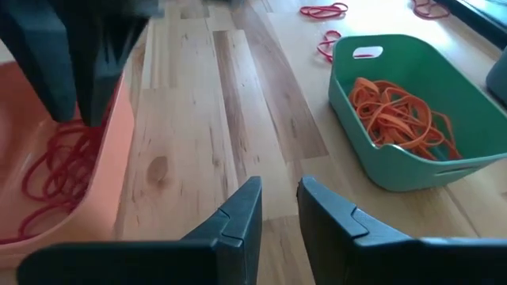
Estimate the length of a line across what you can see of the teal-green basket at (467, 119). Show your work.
Actual size ≈ 11.2 cm
Opposite edges: (345, 133), (466, 78)
Apparent size = sqrt((466 - 345)^2 + (133 - 78)^2) = 133 px
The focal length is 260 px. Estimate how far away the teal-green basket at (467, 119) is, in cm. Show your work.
Distance = focal length * actual size / apparent size = 260 * 11.2 / 133 = 21.9 cm
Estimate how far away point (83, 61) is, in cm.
12.9
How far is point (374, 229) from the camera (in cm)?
6.3
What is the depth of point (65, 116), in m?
0.150
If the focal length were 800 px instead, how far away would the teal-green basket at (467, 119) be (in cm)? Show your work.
Distance = focal length * actual size / apparent size = 800 * 11.2 / 133 = 67.4 cm
